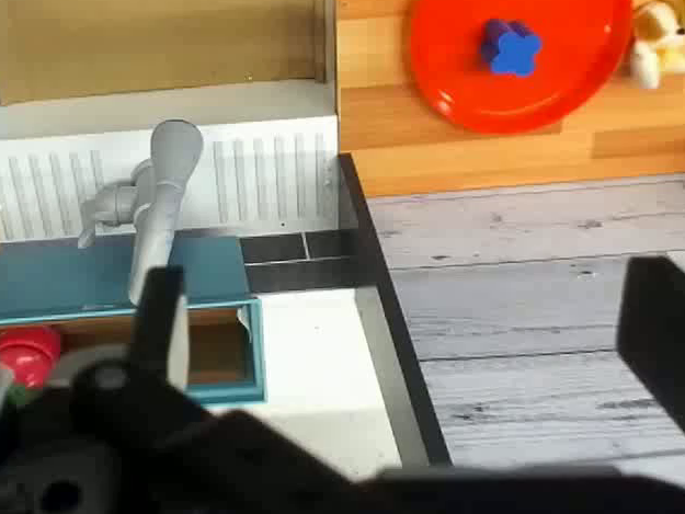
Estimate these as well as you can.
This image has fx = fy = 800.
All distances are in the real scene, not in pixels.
Query: The point at 208,239 to the point at 130,182, how far? Tell me briefly.
Result: I get 0.089 m.
Query: From the camera, how far is the point at 208,239? Tell me briefly.
Result: About 0.729 m from the camera.
Query: In this picture, how far from the camera is the point at 130,182? Tell me briefly.
Result: Around 0.723 m.
Query: How far apart are the point at 90,230 and the point at 486,390 in real space, point to point? Tell me briefly.
Result: It comes to 0.376 m.
Query: What's the depth to the point at 167,239? Tell me briefly.
Result: Roughly 0.580 m from the viewpoint.
Query: What distance is the point at 90,230 from the camera at? Tell me briefly.
Result: Estimated at 0.716 m.
Query: Estimate the distance between the camera and the point at 486,390. Tell me briefly.
Result: It's about 0.570 m away.
